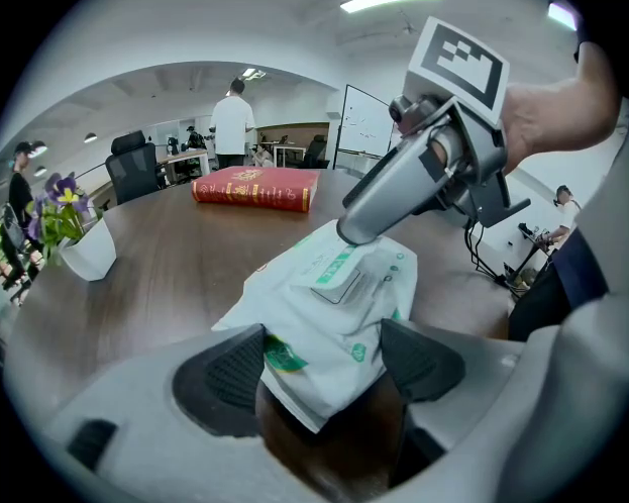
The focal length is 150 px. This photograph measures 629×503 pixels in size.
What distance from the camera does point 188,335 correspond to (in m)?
0.102

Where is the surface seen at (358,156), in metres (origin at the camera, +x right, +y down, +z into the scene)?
(0.800, -1.748, 2.452)

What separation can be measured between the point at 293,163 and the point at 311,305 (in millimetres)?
4209

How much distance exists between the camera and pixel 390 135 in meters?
2.232

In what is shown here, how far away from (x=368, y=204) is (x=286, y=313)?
0.090m

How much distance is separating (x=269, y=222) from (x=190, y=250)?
0.132 m

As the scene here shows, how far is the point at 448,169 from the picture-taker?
0.072 metres

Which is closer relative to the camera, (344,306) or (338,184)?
(344,306)

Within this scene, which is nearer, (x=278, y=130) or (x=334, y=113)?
(x=334, y=113)

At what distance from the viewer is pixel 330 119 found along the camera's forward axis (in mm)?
3008

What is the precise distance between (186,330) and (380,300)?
17.1cm

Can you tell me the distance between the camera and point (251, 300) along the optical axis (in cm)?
10.9

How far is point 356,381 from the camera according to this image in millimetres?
71

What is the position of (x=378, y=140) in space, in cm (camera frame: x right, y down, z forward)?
(108.9, -192.6, 217.9)

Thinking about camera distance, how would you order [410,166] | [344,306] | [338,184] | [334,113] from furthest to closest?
[334,113], [338,184], [344,306], [410,166]

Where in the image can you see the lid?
[341, 283]

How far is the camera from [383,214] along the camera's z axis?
8.5cm

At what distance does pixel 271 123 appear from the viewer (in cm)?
398.1
